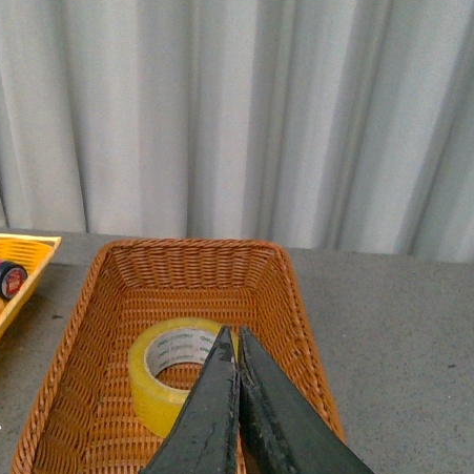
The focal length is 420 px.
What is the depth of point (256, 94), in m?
0.580
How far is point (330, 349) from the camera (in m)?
0.482
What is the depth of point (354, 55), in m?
0.547
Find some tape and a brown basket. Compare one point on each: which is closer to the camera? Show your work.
Tape: at (172, 342), depth: about 41.9 cm
Brown basket: at (84, 438), depth: about 36.2 cm
Depths: 36.2 < 41.9
Closer to the camera: brown basket
